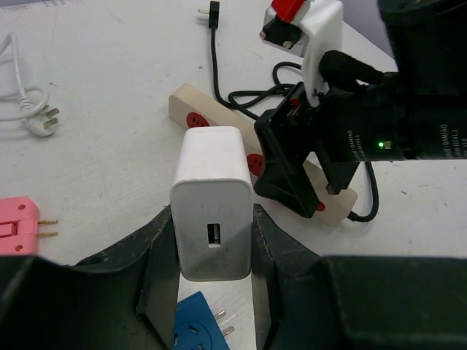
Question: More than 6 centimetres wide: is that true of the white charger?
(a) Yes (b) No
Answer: b

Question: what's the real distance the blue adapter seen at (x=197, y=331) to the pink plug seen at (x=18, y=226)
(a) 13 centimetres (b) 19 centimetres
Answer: b

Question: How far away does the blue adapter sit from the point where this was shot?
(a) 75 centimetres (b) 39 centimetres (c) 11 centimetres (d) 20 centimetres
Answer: d

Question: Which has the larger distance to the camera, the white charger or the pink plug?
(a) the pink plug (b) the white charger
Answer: a

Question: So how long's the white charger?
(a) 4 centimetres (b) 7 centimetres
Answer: b

